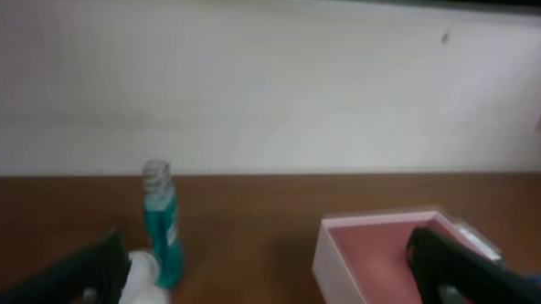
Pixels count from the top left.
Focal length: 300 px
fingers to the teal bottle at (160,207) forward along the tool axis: 0.210 metres
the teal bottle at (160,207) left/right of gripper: left
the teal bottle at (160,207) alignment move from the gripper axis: 0.133 metres to the left, then 0.155 metres down
